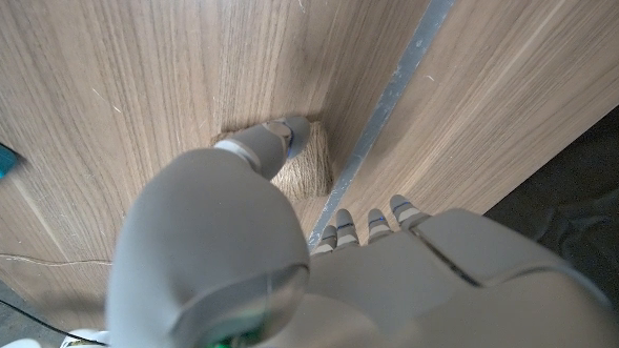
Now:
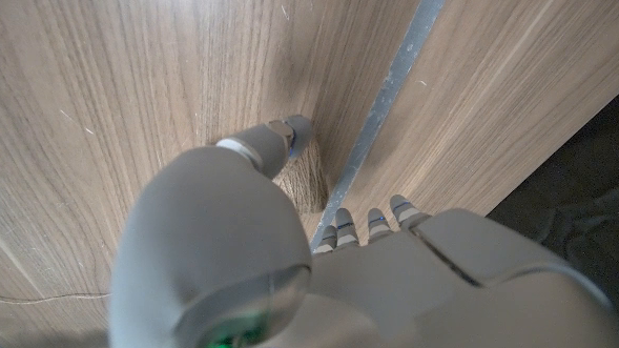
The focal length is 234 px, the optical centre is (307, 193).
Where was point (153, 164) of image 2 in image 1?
[173, 143]
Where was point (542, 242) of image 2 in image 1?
[539, 240]
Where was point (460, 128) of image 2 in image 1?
[465, 124]
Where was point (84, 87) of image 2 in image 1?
[115, 69]
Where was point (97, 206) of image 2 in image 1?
[120, 179]
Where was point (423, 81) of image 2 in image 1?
[430, 76]
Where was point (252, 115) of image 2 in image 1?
[266, 101]
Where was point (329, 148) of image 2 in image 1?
[337, 137]
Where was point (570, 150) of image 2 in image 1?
[574, 151]
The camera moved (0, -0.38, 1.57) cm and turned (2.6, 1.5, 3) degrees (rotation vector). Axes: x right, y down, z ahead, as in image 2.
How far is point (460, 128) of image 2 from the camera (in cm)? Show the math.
In image 1: (465, 124)
Lens distortion: small
With the camera's turn undone = (465, 124) rotated by (-2.6, -1.5, -3) degrees = (451, 129)
Shift in x = 451 − 460 = -9 px, too small to triangulate
Depth by eye ≈ 25.8 cm
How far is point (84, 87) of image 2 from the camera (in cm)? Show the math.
In image 1: (115, 69)
Lens distortion: small, but non-square pixels can throw off triangulation
Depth by eye ≈ 17.5 cm
